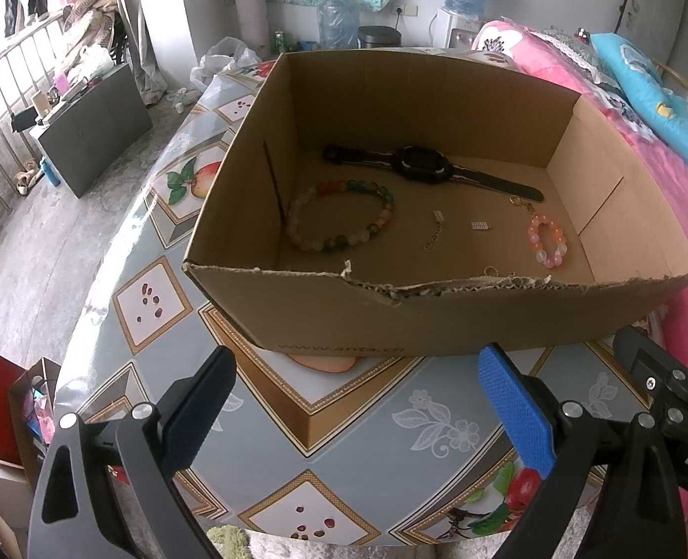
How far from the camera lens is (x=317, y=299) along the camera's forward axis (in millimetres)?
115

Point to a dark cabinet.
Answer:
[94,128]

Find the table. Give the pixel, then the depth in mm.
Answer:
(356, 425), 179 mm

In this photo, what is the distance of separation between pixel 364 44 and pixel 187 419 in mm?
1935

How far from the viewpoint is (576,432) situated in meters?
0.052

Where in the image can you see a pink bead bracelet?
(548,239)

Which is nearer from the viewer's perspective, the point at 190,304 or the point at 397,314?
the point at 397,314

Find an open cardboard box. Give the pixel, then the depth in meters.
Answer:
(455, 316), 0.123 meters

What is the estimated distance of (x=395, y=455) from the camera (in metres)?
0.168

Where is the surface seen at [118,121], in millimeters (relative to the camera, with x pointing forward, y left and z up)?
(1013, 1100, 734)

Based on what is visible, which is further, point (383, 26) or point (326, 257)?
point (383, 26)

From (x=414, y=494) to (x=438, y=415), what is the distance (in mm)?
56

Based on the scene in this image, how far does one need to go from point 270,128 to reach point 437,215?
15.8 cm

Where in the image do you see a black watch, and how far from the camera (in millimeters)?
(425, 165), 273 millimeters

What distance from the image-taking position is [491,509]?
0.466 ft

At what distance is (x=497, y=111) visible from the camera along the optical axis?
0.245 m

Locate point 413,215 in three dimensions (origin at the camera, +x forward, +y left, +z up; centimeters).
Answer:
(25.8, -6.0, 5.6)

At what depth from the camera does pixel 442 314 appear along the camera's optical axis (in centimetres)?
12.1

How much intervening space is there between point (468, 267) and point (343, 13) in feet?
6.552

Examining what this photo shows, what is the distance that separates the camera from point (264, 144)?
0.185m

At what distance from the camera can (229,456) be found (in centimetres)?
16.7

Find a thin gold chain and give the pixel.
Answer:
(436, 234)

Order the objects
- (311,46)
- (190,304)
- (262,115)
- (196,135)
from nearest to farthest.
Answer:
(262,115) < (190,304) < (196,135) < (311,46)
